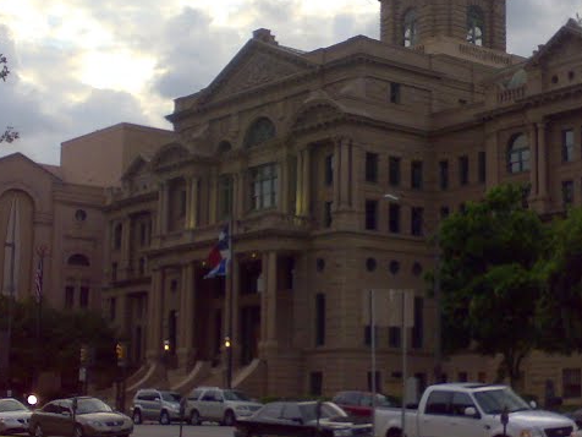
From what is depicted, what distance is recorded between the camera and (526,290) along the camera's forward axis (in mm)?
53523

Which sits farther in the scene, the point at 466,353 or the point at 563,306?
the point at 466,353

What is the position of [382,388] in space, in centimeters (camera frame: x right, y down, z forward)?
(576, 1072, 7701)

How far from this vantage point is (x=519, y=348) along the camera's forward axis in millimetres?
55533

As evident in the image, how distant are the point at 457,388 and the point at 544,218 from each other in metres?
42.6

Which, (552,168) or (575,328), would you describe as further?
(552,168)

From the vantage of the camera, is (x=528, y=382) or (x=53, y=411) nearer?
(x=53, y=411)

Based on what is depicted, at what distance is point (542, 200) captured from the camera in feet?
239

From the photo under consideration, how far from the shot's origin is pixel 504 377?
212 ft

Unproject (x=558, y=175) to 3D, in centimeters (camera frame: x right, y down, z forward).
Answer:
(1635, -261, 7389)

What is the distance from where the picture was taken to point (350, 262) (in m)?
79.0

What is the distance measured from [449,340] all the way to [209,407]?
1204 centimetres

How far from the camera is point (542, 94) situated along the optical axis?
7401 centimetres

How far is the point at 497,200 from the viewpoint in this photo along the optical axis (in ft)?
188

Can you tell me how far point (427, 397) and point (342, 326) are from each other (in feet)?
151

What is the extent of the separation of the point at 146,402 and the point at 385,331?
21741mm

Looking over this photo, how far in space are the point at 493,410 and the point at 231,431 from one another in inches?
879

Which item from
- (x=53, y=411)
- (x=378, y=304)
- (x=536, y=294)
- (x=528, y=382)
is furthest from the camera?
(x=528, y=382)

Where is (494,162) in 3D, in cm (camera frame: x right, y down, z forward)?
(1323, -365, 7867)

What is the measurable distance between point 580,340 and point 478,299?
638 cm

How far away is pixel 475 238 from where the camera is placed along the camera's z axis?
56.0 m

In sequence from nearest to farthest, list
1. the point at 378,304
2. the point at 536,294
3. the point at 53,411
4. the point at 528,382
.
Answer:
the point at 378,304 < the point at 53,411 < the point at 536,294 < the point at 528,382

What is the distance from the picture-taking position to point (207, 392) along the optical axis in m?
59.4
